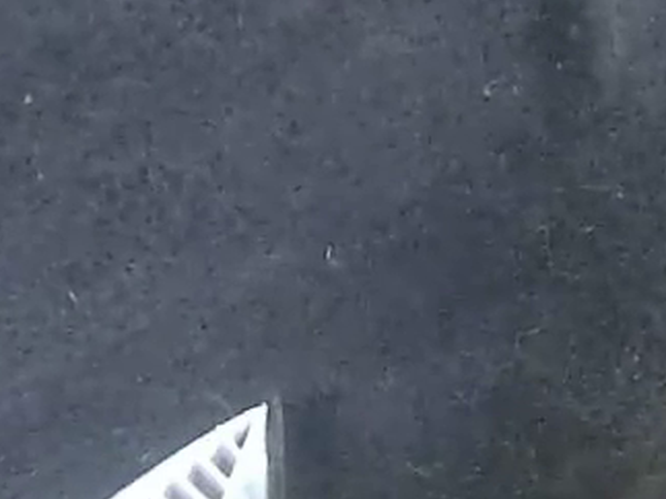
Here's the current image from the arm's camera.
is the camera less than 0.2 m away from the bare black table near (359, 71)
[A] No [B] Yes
[B] Yes
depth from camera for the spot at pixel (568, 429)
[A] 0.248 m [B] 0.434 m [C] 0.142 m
[C] 0.142 m
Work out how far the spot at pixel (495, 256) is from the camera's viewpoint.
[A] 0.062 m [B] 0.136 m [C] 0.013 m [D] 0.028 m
[B] 0.136 m
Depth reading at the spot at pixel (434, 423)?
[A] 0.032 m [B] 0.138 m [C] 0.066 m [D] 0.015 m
[B] 0.138 m
